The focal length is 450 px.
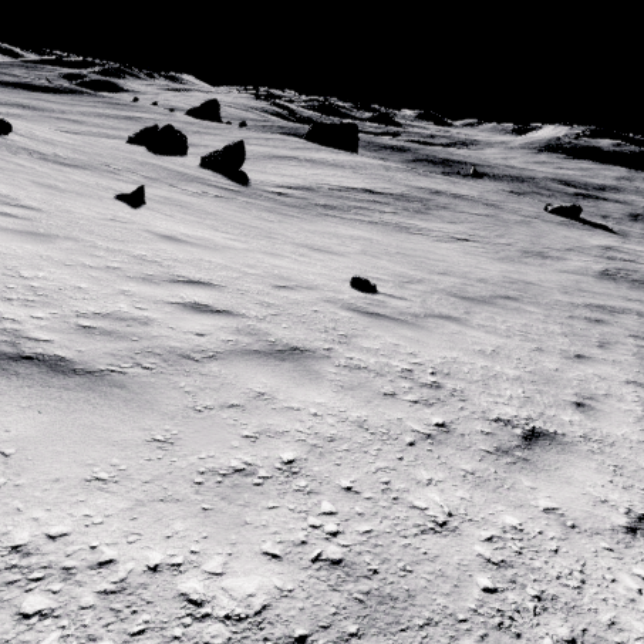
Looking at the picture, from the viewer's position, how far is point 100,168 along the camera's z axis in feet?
56.8

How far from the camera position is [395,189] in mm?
34783

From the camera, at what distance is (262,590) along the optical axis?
65.0 inches

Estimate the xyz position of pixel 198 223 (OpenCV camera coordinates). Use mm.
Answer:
(-2962, -2431, 11459)

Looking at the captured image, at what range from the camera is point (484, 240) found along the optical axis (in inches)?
823

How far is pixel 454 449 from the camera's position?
299 cm

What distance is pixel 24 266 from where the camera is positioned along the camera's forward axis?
4.69 meters

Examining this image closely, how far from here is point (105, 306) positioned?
13.6 ft

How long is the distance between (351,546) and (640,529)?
6.09ft

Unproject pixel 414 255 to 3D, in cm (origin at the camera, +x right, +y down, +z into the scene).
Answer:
(307, -221, 1456)

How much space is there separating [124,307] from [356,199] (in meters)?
24.5

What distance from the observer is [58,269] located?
15.9 ft

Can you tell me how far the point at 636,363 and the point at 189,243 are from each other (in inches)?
316

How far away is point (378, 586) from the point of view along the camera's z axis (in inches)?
69.9

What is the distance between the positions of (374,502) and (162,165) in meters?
24.7

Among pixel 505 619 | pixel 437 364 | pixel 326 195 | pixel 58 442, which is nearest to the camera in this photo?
pixel 505 619

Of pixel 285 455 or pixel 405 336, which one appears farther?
pixel 405 336

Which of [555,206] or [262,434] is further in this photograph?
[555,206]

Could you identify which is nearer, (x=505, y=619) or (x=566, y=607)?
(x=505, y=619)

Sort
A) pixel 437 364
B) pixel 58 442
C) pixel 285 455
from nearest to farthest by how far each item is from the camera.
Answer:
pixel 58 442 < pixel 285 455 < pixel 437 364

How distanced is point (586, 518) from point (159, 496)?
7.53 feet

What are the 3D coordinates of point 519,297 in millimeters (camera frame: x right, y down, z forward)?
(5083, -631, 11126)

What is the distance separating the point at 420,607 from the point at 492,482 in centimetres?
119
